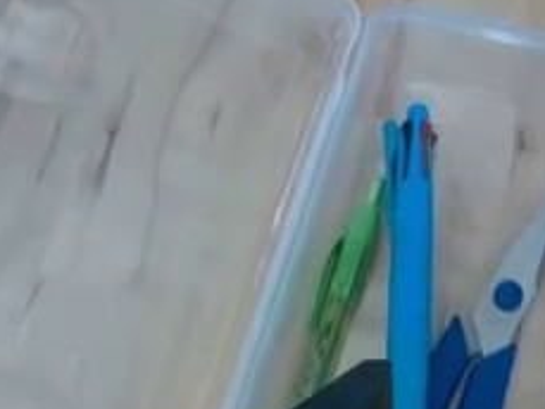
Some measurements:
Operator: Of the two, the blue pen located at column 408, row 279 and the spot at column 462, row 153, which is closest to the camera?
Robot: blue pen located at column 408, row 279
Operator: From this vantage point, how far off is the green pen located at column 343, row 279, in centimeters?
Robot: 26.7
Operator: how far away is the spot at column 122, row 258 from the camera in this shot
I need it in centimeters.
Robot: 29.1
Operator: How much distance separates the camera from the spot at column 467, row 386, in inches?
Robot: 9.5
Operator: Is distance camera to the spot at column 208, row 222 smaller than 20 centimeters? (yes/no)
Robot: no
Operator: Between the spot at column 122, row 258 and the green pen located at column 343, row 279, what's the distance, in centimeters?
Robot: 8.0
